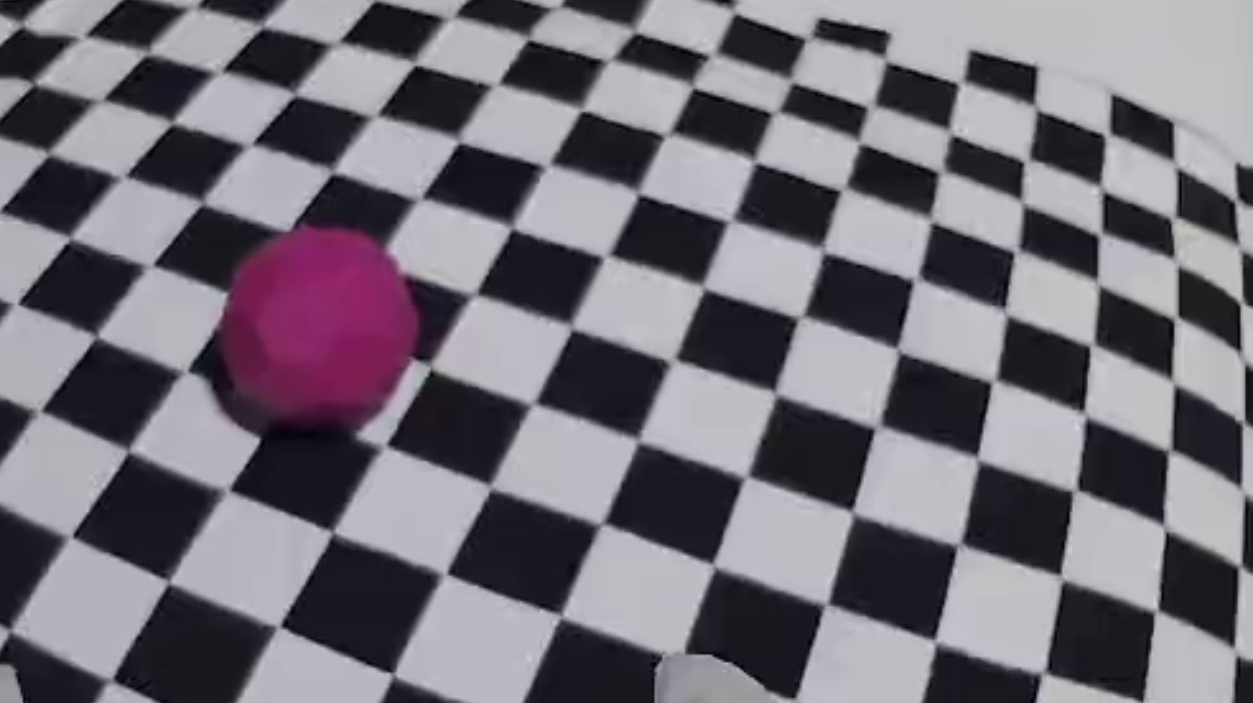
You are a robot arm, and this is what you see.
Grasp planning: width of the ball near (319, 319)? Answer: 0.033 m
